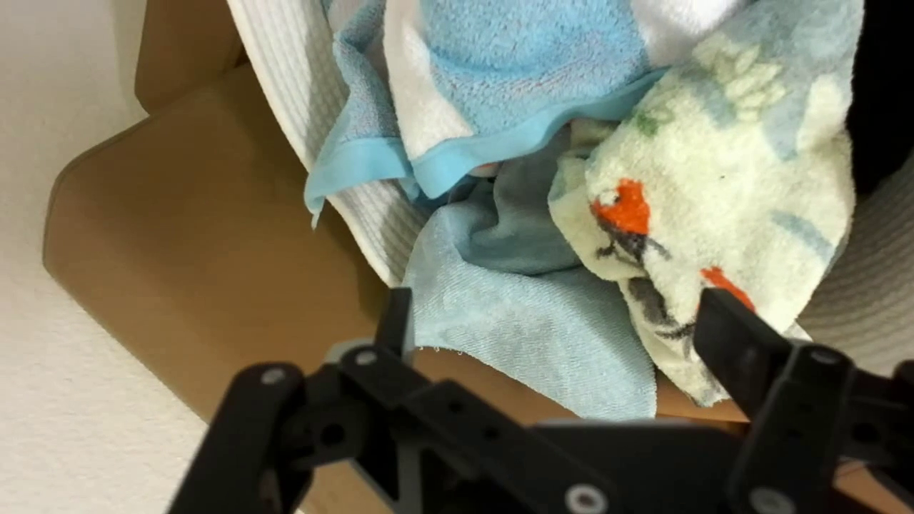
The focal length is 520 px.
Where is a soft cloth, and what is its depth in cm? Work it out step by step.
Location: (705, 202)
Edges: (663, 77), (831, 263)
Size in the image = sqrt((831 - 663)^2 + (263 - 77)^2) = 251 px
Real size: about 11.0 cm
Depth = focal length * real size / size in the image = 520 * 11.0 / 251 = 22.8 cm
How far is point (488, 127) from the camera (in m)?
0.264
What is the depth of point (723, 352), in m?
0.145
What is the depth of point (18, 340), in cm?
38.5
